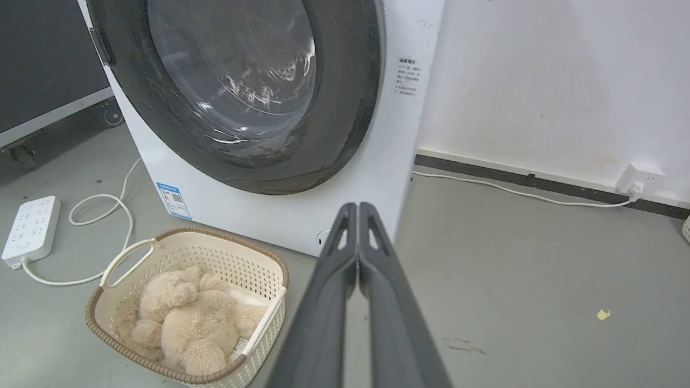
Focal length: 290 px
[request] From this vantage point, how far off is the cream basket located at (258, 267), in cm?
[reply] 58.0
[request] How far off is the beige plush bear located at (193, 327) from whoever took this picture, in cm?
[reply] 47.3
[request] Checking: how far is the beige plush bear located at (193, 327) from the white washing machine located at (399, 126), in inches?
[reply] 18.1
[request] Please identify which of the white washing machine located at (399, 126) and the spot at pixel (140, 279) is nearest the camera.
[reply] white washing machine located at (399, 126)
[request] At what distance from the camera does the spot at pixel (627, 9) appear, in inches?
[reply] 25.0
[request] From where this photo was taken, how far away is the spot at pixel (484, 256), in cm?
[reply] 74.8
